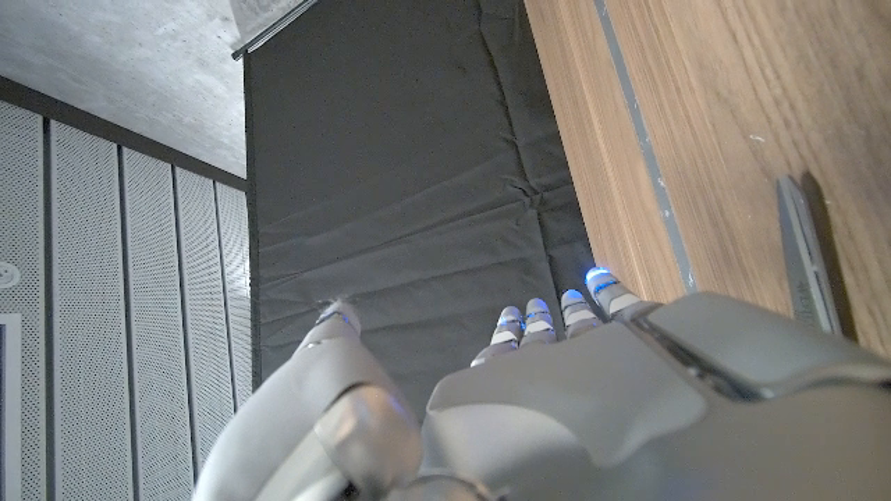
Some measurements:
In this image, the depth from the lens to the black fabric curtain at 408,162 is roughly 75.7 cm.
